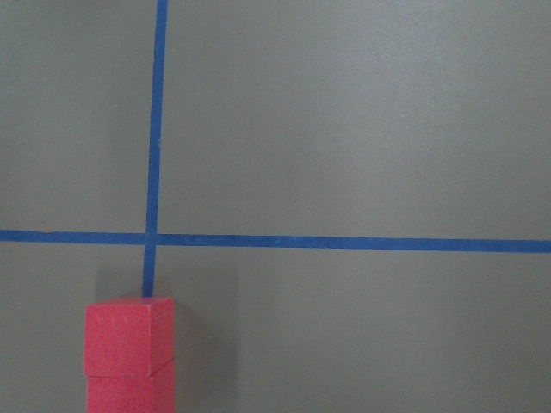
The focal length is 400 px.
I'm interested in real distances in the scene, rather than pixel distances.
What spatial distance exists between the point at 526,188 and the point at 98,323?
0.35 metres

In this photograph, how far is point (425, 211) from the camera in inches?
12.88

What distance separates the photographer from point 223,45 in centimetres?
35.8

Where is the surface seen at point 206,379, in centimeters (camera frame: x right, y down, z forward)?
(-5.7, 14.4, 32.6)

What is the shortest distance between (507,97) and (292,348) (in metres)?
0.28

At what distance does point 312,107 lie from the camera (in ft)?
1.13

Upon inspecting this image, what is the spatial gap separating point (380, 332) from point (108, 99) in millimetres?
311

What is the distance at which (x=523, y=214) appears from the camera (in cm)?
32.0

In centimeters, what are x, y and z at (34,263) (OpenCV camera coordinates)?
(-21.2, 5.2, 34.8)

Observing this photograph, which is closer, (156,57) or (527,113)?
(527,113)

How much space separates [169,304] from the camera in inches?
12.83

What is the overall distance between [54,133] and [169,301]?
7.36 inches

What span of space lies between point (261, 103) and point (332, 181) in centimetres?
9.3

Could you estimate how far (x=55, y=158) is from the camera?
1.175 feet

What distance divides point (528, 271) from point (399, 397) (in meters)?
0.14

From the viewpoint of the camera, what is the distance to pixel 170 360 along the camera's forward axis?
1.048ft

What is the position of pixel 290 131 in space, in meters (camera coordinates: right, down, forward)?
(0.013, -0.064, 0.344)

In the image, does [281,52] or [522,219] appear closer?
[522,219]

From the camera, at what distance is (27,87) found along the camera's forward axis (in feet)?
1.21

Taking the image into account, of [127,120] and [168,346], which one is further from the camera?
[127,120]

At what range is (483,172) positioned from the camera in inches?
12.87
